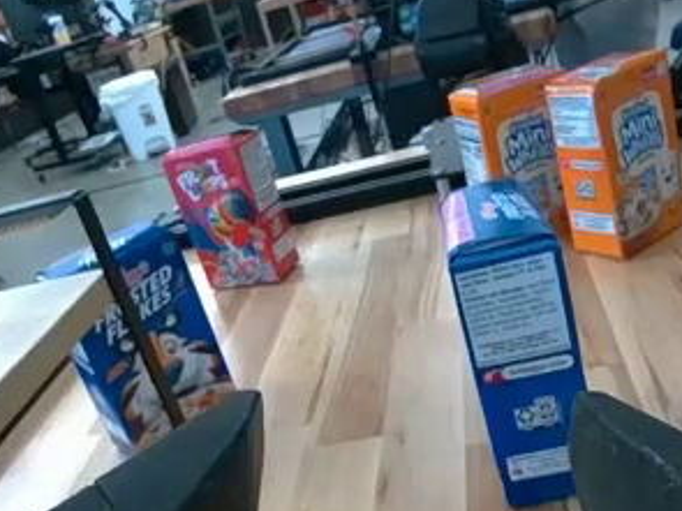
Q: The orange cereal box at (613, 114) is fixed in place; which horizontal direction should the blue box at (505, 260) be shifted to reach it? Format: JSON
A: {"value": "right"}
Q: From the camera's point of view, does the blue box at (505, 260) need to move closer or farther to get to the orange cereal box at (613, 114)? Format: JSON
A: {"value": "farther"}
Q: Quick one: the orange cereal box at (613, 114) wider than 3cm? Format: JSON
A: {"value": true}
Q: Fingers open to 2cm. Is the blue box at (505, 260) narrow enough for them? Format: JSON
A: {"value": false}
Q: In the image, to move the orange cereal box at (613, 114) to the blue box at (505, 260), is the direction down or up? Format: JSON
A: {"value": "down"}
